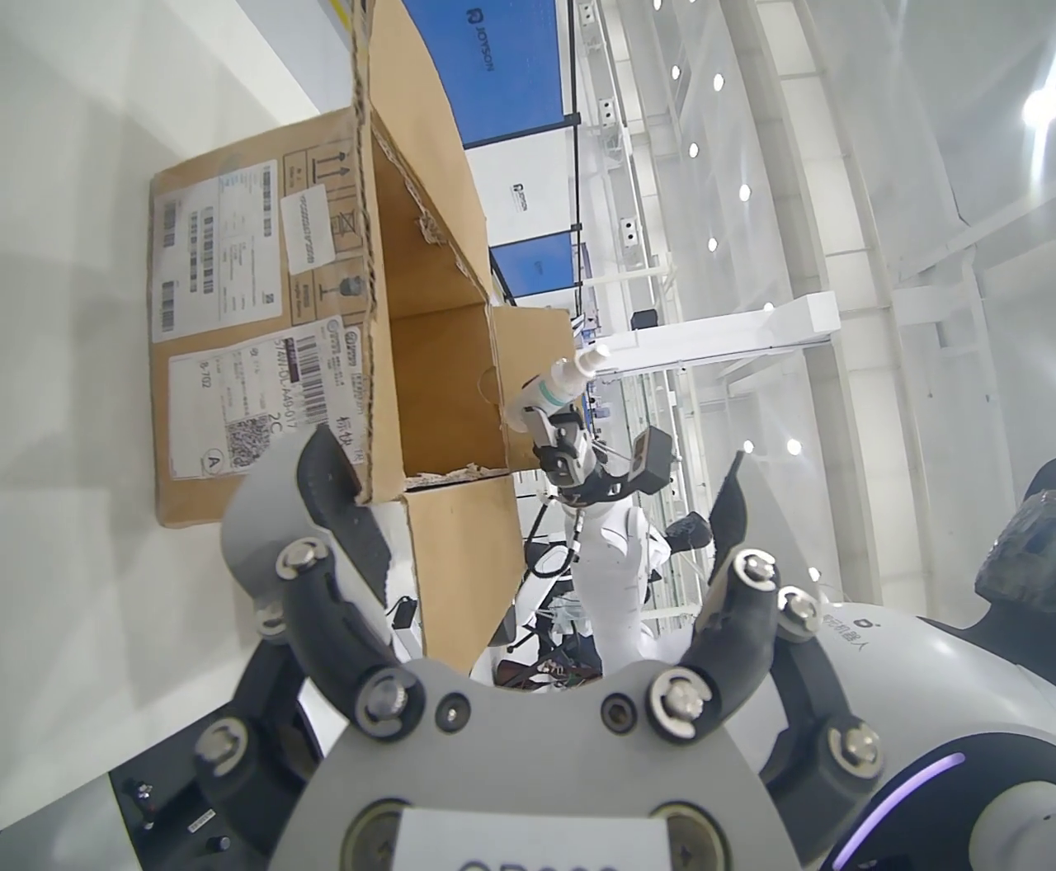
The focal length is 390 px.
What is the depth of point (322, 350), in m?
0.217
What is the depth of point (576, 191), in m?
3.437
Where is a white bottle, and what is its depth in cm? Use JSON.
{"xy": [563, 385], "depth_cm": 39.2}
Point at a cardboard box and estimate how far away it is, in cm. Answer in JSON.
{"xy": [320, 270], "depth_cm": 21.9}
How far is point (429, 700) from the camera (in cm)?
6.0
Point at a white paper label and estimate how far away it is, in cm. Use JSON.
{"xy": [218, 273], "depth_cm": 22.8}
